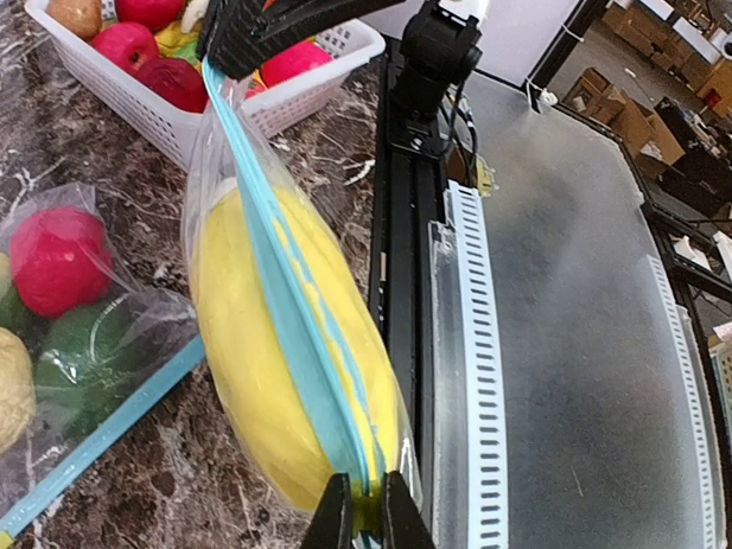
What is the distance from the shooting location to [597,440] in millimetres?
334

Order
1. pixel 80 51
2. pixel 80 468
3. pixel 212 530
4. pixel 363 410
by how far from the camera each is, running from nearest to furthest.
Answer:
pixel 363 410
pixel 80 468
pixel 212 530
pixel 80 51

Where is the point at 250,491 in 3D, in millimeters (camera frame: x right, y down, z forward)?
(-74, 141, 232)

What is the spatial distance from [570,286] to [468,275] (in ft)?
0.47

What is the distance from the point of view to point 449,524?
257 millimetres

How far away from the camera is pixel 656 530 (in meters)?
0.30

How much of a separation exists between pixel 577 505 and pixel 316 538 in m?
0.34

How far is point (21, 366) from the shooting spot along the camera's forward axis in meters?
0.17

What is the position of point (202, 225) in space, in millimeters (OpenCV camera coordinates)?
(-49, -15, 115)

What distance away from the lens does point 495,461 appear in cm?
29.4

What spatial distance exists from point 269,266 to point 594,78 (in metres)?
3.13

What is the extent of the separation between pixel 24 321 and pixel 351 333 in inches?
9.20

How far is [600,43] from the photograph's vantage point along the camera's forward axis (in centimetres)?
379.0

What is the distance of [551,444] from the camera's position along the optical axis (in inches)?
12.49

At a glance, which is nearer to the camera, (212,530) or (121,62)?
(212,530)

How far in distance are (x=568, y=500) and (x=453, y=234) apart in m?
0.28

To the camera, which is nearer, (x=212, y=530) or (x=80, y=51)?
(x=212, y=530)

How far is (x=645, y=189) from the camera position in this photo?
2.170 feet

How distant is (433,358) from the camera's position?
0.33 meters

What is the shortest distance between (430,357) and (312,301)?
0.794ft

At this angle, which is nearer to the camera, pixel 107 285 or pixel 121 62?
pixel 107 285

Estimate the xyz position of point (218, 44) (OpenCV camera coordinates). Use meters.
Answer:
(-0.045, -0.071, 0.107)

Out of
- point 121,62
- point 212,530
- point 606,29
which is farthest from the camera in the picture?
point 606,29
